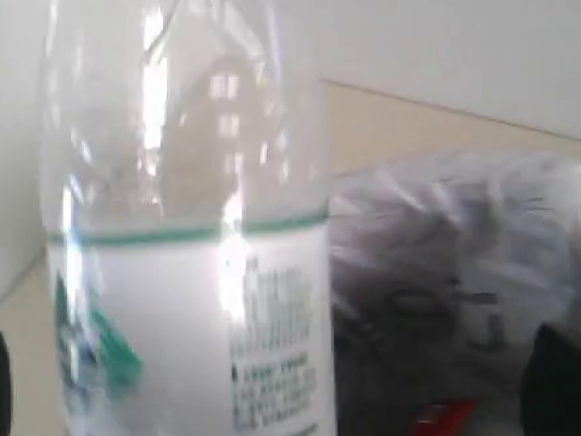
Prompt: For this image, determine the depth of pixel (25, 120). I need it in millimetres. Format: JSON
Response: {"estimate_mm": 675}

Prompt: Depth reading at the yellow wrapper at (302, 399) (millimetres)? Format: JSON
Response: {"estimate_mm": null}

